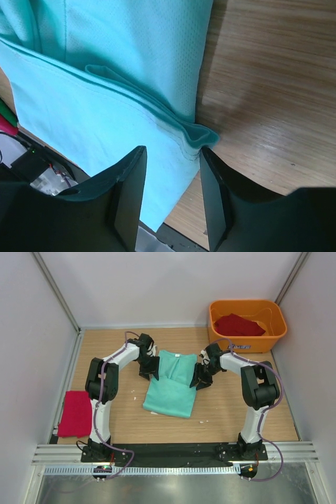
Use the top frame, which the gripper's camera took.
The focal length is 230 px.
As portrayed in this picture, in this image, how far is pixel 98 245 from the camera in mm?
67

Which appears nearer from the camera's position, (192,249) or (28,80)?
(28,80)

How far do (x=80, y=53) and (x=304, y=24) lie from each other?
0.440 ft

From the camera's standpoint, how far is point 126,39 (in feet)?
0.412

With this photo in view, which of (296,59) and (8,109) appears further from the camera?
(8,109)

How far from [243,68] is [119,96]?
0.083m

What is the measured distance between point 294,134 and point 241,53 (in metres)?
0.050

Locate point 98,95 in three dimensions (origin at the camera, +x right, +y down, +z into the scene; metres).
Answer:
(-0.051, -0.022, 0.170)

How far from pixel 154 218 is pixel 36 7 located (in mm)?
209

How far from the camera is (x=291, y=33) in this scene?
3.34 inches

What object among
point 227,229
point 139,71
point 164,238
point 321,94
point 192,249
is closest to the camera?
point 227,229

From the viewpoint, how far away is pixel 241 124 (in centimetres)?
13.1

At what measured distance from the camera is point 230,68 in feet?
0.362

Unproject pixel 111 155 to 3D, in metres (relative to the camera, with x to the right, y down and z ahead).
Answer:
(-0.056, 0.029, 0.234)

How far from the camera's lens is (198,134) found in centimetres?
14.6

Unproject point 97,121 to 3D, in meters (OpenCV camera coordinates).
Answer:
(-0.061, -0.004, 0.202)

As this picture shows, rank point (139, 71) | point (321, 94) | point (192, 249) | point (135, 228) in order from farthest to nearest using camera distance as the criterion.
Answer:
point (192, 249) > point (139, 71) > point (135, 228) > point (321, 94)

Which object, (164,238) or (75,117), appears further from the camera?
(164,238)

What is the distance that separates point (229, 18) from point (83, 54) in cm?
10.4

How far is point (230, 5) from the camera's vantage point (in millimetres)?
91

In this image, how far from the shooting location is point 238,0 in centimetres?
8.8

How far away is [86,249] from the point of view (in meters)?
0.061

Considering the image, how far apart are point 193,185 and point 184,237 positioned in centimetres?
18.5
